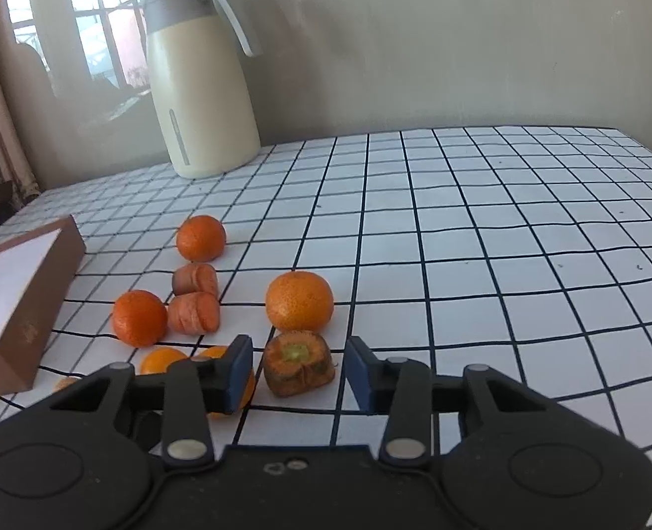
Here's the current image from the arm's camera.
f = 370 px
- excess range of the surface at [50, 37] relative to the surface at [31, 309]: 25.5 cm
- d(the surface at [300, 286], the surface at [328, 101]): 41.2 cm
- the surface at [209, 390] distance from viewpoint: 8.8 cm
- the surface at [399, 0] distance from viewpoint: 42.1 cm
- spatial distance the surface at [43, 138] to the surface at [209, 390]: 85.4 cm
